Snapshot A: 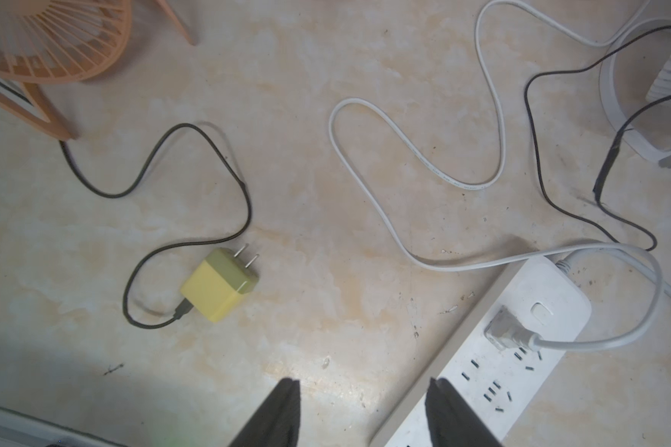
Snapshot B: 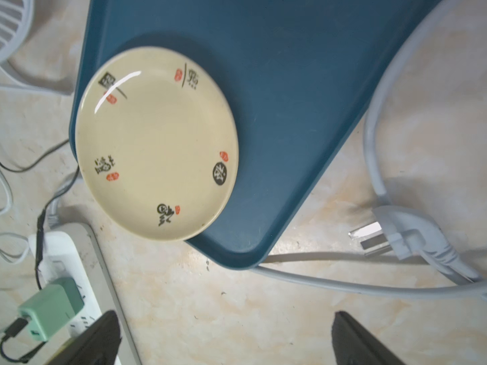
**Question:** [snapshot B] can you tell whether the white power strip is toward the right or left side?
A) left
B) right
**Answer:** A) left

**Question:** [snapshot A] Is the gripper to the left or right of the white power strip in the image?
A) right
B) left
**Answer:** B) left

